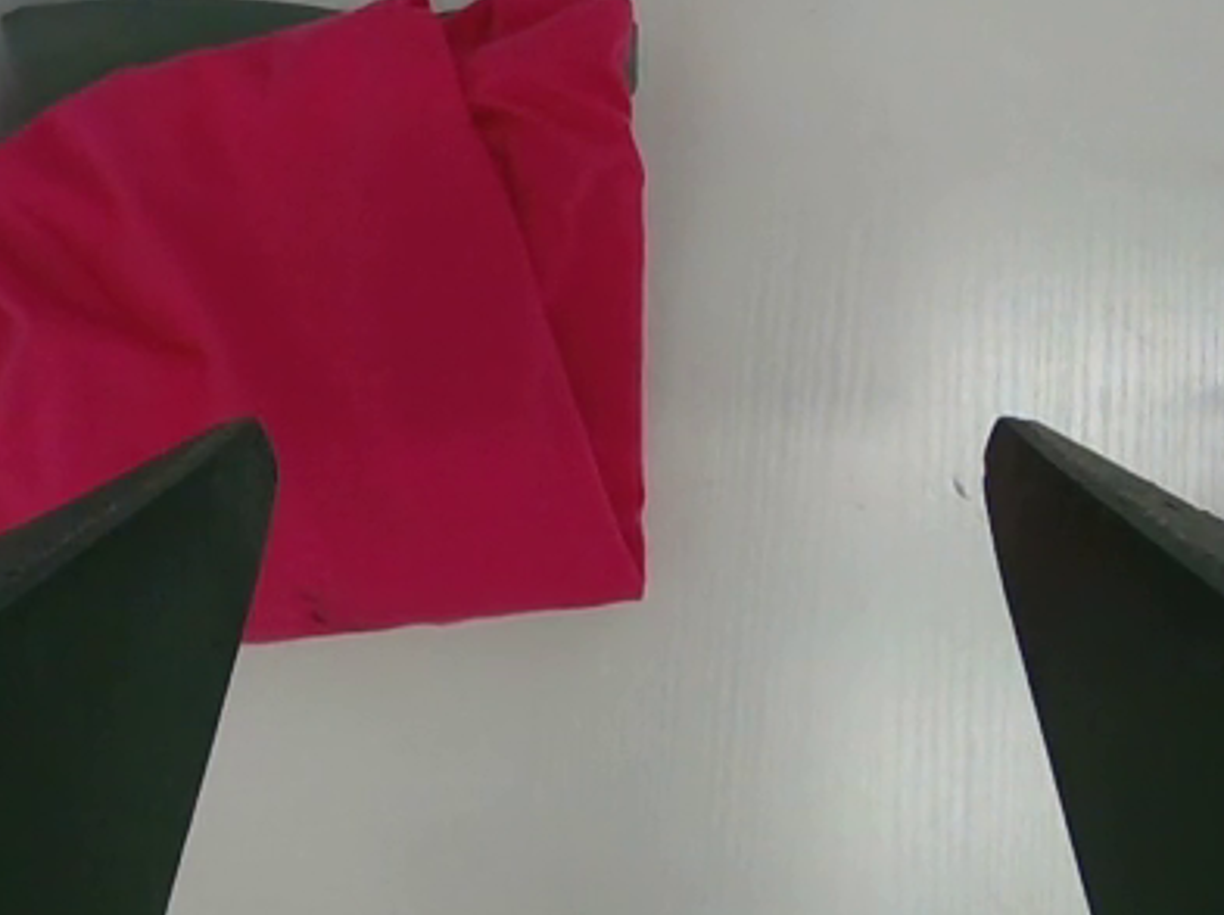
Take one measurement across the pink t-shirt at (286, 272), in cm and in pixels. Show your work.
Real size ≈ 18.9 cm
Edge pixels: (259, 40), (330, 633)
Apparent size = √((330 - 259)² + (633 - 40)²) = 597 px
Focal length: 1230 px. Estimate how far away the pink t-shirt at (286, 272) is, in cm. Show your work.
Depth = focal length × real size / apparent size = 1230 × 18.9 / 597 = 38.9 cm
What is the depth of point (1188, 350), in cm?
39.0
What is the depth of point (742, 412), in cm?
41.3
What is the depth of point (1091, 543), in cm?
11.6
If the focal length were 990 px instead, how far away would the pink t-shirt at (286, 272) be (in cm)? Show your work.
Depth = focal length × real size / apparent size = 990 × 18.9 / 597 = 31.3 cm
